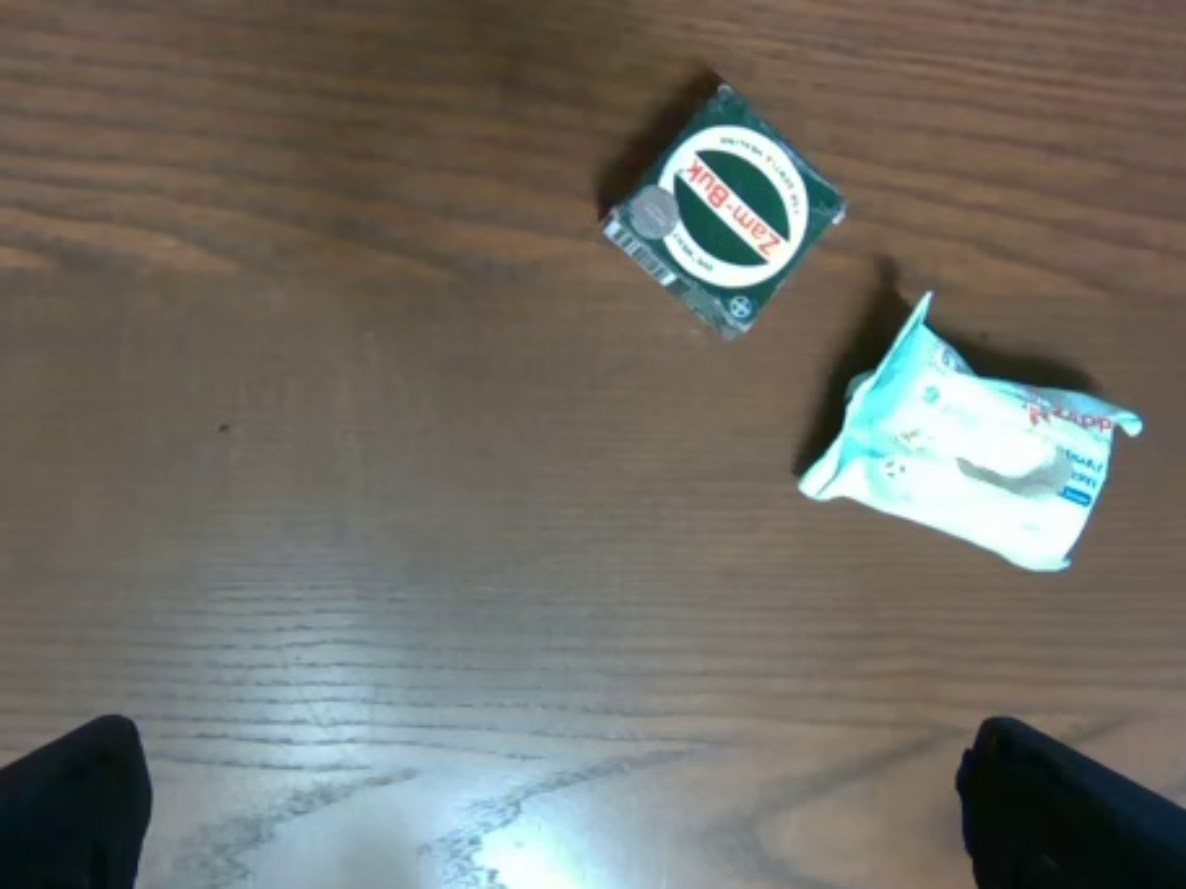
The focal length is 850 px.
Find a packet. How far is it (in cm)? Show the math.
Pixel: (971, 453)
Edge pixels: (850, 385), (1089, 513)
Span in pixels = sqrt((1089 - 850)**2 + (513 - 385)**2) = 271 px
Actual span ~ 10.5 cm
Depth = focal length * actual span / span in pixels = 850 * 10.5 / 271 = 32.9 cm
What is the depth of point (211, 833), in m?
0.305
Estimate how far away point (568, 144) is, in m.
0.312
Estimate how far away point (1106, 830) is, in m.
0.069
